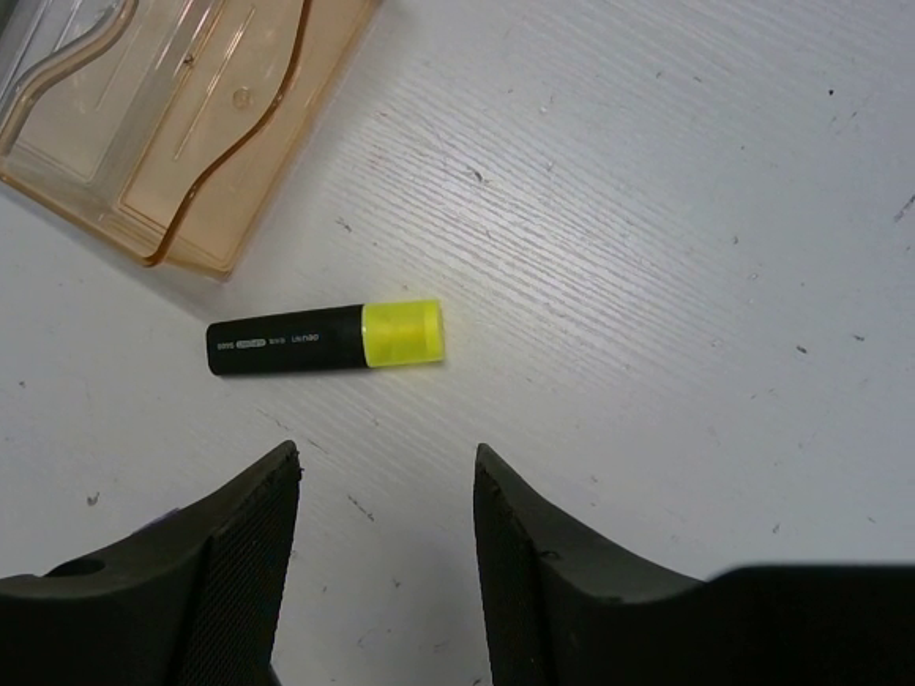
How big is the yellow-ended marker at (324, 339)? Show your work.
Real size: about 10.6 cm
Opposite edges: (207, 347), (443, 331)
Apparent size = sqrt((443 - 207)^2 + (347 - 331)^2) = 237 px
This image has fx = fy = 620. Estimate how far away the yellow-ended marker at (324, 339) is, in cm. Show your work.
Depth = focal length * real size / apparent size = 620 * 10.6 / 237 = 27.7 cm
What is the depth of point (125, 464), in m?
0.29
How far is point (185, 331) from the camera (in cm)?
28.8
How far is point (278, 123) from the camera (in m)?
0.28
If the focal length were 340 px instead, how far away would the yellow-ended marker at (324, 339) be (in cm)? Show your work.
Depth = focal length * real size / apparent size = 340 * 10.6 / 237 = 15.2 cm
